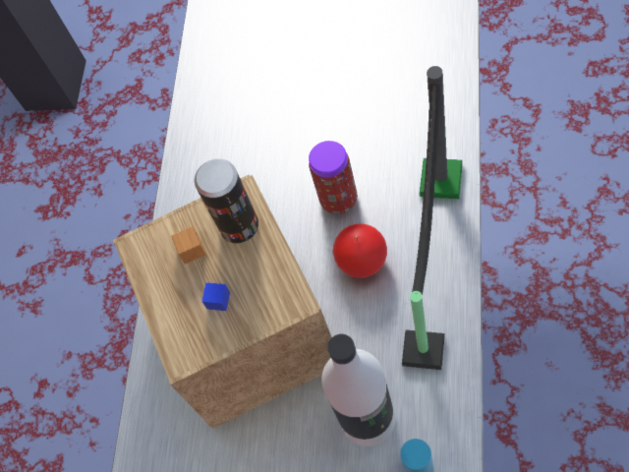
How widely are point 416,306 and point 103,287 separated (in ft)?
4.273

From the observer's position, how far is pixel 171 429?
4.361 feet

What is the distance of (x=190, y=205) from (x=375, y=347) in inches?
13.34

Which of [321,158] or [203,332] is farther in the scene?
[321,158]

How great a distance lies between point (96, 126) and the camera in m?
2.506

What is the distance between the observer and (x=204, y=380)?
1.168 meters

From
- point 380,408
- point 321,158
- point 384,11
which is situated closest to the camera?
point 380,408

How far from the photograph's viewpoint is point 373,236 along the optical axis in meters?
1.342

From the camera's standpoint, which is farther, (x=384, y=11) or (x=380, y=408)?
(x=384, y=11)

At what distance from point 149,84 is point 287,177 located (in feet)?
3.867

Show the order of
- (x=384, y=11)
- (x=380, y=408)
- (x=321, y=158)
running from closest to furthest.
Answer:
(x=380, y=408) → (x=321, y=158) → (x=384, y=11)

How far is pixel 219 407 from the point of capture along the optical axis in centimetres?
126.5

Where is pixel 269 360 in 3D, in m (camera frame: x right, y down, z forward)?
(-0.058, 0.162, 1.206)

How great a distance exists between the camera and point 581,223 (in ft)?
7.117

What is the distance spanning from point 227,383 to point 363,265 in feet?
0.881

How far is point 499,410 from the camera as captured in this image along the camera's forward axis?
78.99 inches

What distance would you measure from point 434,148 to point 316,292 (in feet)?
0.986

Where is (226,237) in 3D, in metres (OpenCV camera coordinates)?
(-0.113, 0.002, 1.194)

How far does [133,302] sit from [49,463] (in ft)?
1.383

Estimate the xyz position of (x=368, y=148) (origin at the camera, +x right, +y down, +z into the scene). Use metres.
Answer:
(0.085, -0.139, 1.487)

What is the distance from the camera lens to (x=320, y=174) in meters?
1.337

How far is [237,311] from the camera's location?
3.821 feet
